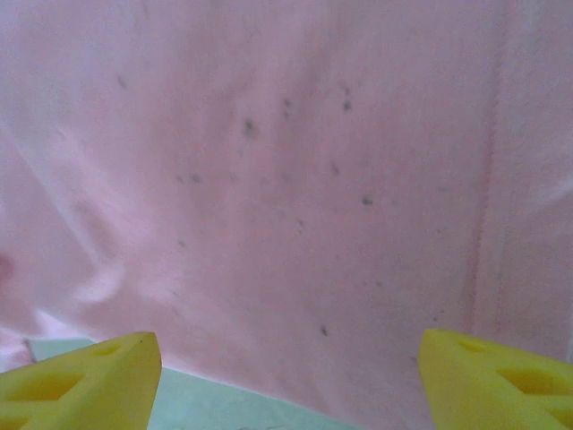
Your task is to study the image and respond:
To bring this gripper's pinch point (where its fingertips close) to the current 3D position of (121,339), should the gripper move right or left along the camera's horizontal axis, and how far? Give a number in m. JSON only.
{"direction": "left", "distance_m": 0.041}

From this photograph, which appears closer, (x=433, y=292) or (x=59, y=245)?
(x=433, y=292)

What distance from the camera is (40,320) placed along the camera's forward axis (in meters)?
0.211

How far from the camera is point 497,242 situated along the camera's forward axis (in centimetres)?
10.1

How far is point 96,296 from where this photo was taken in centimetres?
18.1

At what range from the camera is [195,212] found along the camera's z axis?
0.144 meters

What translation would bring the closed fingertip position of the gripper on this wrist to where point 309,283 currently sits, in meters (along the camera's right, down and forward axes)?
(0.008, -0.010, 0.036)

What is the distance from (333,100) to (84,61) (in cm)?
11.7

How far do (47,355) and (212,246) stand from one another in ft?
0.531

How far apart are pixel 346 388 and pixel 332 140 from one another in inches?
3.56

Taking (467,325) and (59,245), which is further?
(59,245)

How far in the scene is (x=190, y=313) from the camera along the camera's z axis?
0.509ft

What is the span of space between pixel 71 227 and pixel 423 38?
7.03 inches

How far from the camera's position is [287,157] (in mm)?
123

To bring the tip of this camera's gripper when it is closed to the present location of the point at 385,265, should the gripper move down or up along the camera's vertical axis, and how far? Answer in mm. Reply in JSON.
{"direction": "up", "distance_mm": 19}

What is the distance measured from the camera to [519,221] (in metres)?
0.098

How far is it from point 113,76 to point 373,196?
0.121 meters

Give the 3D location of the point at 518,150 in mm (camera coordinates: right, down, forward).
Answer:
(64, -18, 95)

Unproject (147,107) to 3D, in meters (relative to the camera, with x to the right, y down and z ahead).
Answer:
(-0.056, -0.045, 0.144)

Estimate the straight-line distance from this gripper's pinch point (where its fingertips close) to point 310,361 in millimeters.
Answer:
48

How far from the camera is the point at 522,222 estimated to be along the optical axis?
0.320 ft

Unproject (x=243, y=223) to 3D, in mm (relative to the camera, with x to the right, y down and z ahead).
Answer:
(-15, 3, 135)

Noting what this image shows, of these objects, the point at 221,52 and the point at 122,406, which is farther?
the point at 221,52

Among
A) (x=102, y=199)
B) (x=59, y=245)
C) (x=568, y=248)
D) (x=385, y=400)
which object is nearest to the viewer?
(x=568, y=248)

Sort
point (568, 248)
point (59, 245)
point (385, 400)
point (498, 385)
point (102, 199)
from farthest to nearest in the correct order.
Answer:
point (59, 245) > point (102, 199) > point (385, 400) > point (568, 248) > point (498, 385)

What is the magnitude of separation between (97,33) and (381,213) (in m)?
0.140

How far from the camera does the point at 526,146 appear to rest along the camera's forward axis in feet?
0.309
